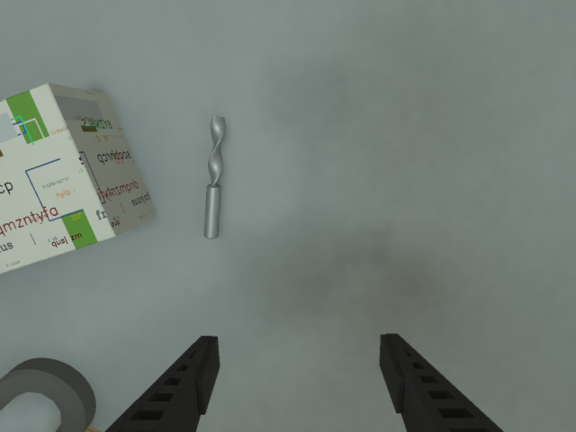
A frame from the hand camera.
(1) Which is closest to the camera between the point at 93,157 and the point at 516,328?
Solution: The point at 93,157
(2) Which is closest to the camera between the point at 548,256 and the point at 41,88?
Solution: The point at 41,88
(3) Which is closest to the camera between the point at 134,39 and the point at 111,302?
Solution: The point at 134,39
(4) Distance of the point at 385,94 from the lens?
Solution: Approximately 273 millimeters
